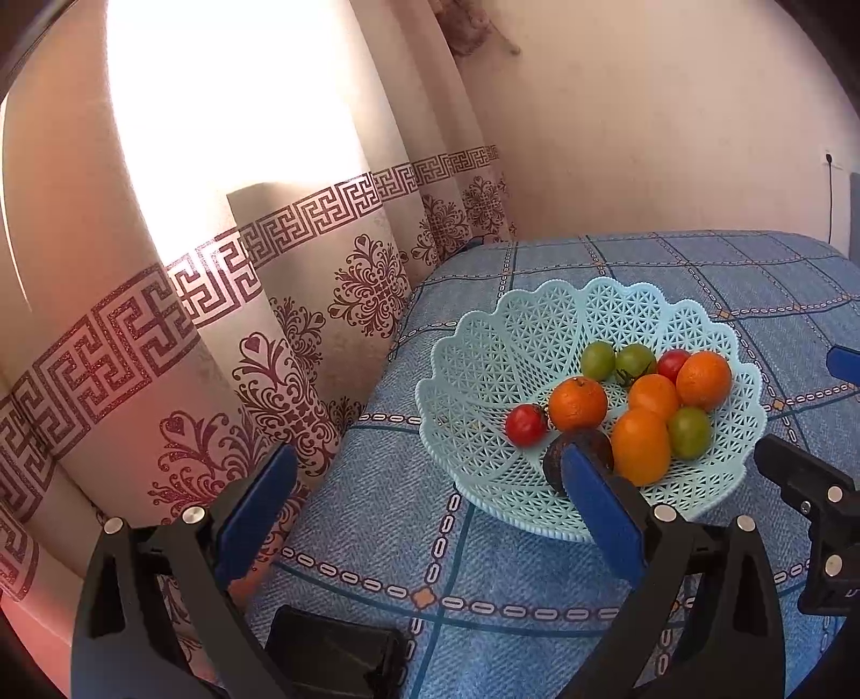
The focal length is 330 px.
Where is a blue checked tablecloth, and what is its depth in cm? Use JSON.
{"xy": [377, 511], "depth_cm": 18.9}
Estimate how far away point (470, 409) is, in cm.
21.6
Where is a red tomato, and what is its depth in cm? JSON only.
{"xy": [525, 423], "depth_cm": 19.2}
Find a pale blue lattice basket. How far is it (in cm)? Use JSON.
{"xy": [484, 377], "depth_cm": 23.8}
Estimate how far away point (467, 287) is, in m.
0.414
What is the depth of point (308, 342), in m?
0.385
